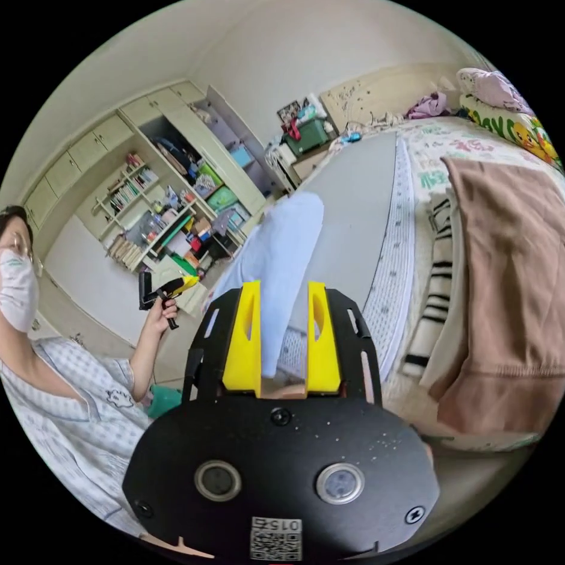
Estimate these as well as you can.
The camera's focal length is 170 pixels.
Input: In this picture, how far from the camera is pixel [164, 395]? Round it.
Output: about 130 centimeters
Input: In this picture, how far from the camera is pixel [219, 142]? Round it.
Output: about 284 centimeters
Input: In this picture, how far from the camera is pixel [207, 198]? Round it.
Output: about 308 centimeters
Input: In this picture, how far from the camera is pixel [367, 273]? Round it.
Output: about 33 centimeters
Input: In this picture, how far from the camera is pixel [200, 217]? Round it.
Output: about 309 centimeters
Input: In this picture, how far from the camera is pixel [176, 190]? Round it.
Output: about 278 centimeters
